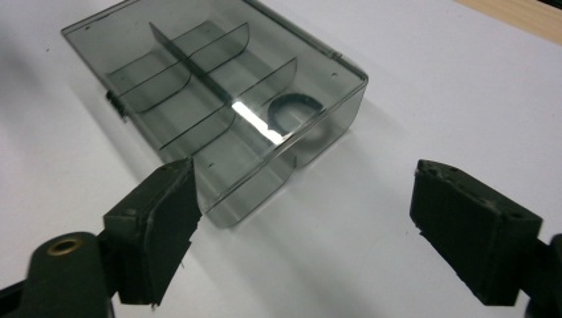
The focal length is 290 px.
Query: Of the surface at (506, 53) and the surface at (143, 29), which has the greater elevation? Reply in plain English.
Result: It's the surface at (143, 29).
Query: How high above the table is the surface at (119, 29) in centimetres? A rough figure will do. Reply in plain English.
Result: It's 3 centimetres up.
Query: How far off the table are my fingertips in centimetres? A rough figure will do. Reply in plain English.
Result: I'd estimate 8 centimetres.
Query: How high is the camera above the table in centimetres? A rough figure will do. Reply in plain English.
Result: The camera is at 18 centimetres.
